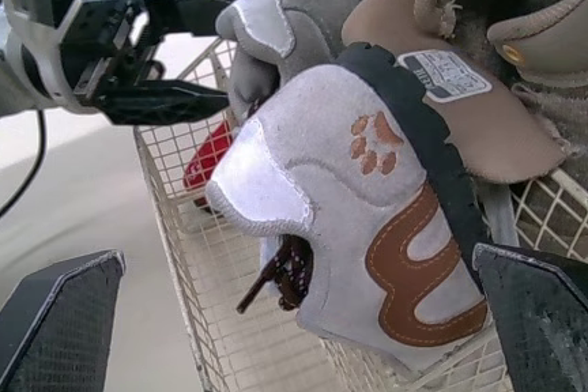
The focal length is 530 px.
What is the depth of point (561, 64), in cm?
15.4
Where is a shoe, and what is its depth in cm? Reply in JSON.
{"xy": [360, 177], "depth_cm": 14.9}
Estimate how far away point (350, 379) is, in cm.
33.4
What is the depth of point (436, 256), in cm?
16.0
